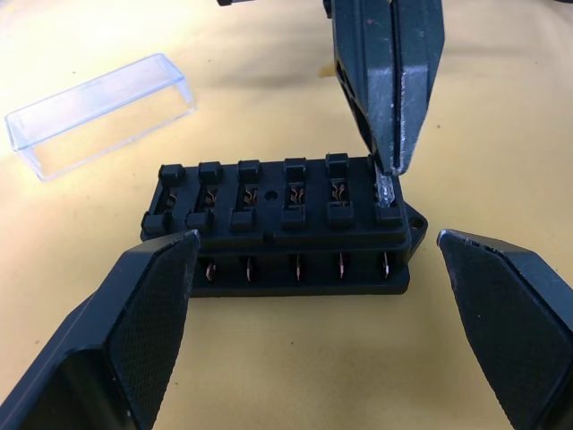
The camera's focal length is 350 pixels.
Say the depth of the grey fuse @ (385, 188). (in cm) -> 11.0 cm.
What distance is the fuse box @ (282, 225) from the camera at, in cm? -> 11.1 cm.
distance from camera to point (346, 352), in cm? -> 11.3 cm.
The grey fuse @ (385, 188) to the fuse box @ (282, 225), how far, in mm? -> 34 mm.
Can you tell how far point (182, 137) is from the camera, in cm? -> 19.3 cm.
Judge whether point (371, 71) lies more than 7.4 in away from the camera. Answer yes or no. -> No.
